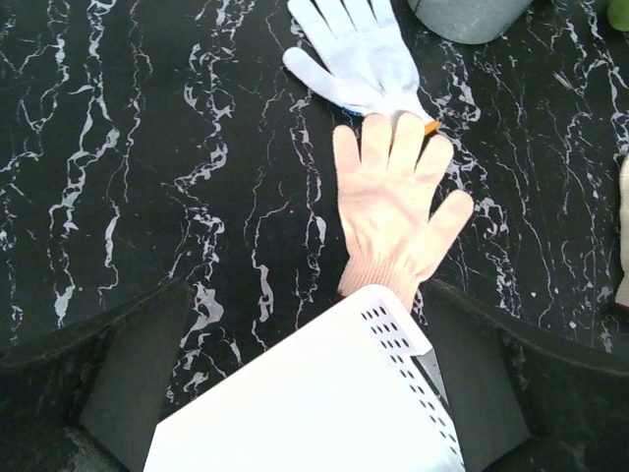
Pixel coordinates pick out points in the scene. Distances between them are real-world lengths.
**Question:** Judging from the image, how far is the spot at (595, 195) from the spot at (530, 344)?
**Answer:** about 17.6 inches

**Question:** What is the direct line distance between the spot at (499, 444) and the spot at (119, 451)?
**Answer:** about 3.7 inches

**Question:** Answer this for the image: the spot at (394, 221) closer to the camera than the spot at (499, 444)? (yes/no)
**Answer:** no

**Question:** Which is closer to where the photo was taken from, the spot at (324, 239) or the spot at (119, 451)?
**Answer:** the spot at (119, 451)

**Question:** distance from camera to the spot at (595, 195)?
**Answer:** about 16.8 inches

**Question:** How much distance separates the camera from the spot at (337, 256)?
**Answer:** about 14.8 inches

